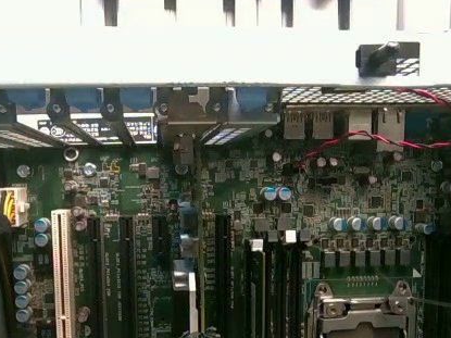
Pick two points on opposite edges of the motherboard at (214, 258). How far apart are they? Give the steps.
Real size ≈ 27.3 cm
Opposite edges: (14, 251), (425, 266)
Size in the image = √((425 - 14)² + (266 - 251)²) = 411 px
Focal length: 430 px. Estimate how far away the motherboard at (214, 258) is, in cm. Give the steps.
Distance = focal length · real size / size in the image = 430 · 27.3 / 411 = 28.6 cm
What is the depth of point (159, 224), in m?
0.269
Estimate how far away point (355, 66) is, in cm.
12.6
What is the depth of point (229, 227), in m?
0.271
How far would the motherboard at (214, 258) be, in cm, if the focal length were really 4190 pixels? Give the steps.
Distance = focal length · real size / size in the image = 4190 · 27.3 / 411 = 278.3 cm
